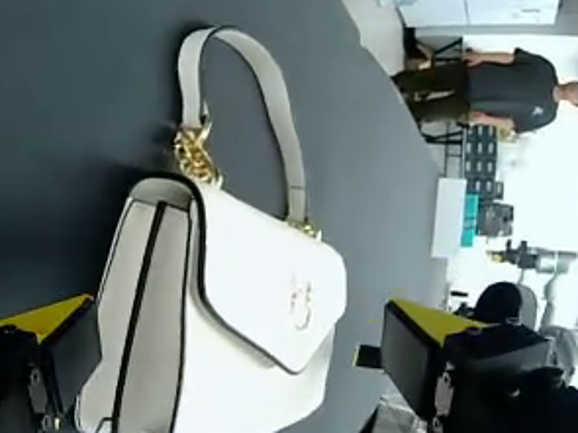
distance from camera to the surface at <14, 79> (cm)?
13.1 cm
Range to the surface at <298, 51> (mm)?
354 mm
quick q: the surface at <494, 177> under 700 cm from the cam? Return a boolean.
true
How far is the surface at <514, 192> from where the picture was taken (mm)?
5173 mm
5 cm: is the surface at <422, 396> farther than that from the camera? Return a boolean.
true
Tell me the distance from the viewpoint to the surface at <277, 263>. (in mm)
236 mm
